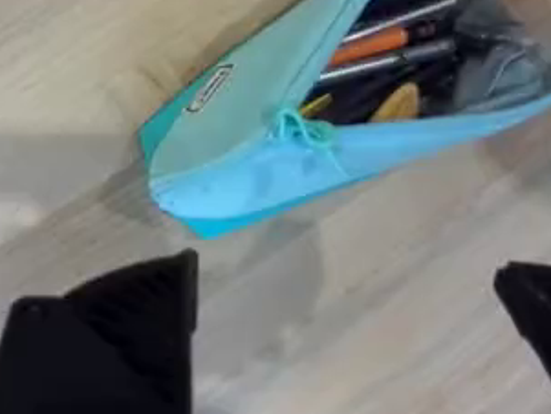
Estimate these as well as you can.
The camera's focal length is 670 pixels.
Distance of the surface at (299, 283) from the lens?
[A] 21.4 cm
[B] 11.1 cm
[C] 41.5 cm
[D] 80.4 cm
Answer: C
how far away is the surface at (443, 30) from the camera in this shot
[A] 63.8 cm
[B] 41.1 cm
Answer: B
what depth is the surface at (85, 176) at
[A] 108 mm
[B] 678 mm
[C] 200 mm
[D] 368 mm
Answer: D
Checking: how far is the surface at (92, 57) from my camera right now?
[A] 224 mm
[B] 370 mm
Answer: B
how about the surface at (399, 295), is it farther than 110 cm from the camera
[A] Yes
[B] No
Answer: B
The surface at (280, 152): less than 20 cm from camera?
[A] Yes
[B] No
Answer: B
